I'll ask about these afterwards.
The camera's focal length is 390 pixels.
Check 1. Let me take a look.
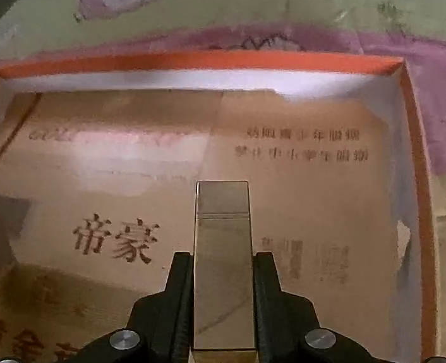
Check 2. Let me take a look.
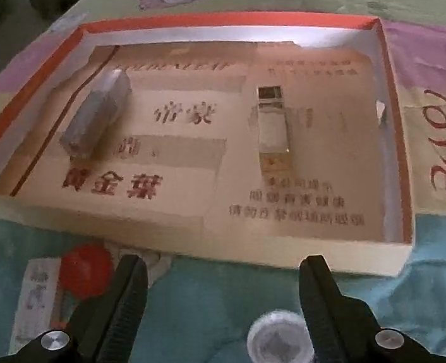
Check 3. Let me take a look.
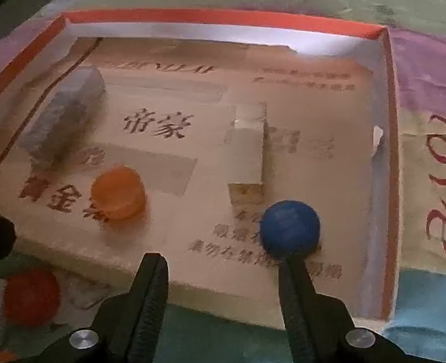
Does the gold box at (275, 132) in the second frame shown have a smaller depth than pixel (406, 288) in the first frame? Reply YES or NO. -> NO
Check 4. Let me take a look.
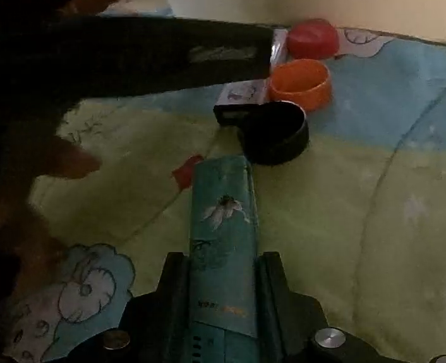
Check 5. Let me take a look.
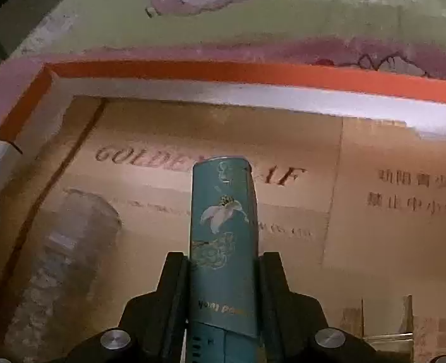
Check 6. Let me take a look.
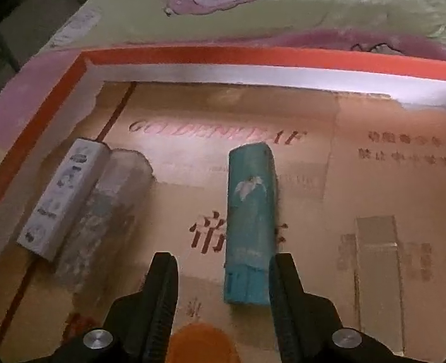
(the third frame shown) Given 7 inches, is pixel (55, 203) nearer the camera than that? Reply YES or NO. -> NO
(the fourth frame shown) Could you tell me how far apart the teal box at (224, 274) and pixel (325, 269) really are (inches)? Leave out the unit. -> 1.4
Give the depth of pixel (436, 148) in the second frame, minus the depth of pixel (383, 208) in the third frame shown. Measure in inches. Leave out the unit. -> 1.9
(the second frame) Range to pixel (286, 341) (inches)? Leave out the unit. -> 6.5
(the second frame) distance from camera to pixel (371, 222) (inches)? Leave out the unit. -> 8.2
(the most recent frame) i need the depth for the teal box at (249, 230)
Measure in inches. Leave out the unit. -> 6.8
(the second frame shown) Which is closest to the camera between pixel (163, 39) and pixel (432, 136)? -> pixel (432, 136)
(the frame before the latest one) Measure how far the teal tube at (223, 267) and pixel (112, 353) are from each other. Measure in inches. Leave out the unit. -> 2.1
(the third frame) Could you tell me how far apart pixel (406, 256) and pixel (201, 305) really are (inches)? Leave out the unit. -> 4.2
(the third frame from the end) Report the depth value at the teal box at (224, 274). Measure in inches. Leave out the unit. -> 4.5
